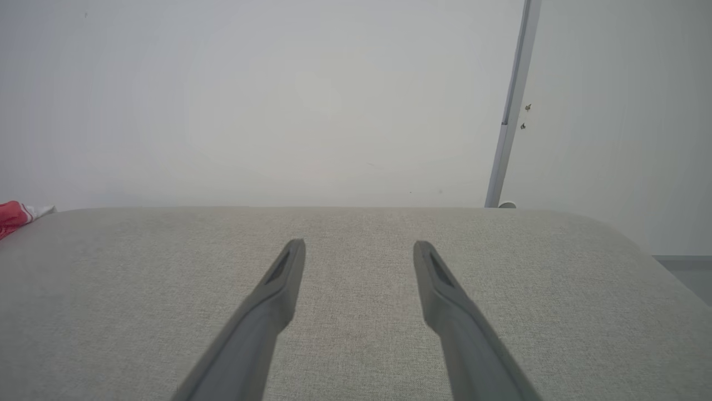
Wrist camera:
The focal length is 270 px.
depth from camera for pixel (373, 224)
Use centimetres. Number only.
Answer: 38.7
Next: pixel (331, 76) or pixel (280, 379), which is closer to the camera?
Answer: pixel (280, 379)
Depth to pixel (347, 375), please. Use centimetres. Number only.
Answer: 20.8
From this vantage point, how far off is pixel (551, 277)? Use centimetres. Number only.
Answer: 28.6
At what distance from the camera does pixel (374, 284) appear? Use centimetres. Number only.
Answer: 28.4
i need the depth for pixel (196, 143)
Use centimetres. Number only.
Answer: 57.0
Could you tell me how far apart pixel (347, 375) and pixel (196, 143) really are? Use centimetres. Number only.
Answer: 54.7
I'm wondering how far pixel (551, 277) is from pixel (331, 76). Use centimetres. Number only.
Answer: 44.7
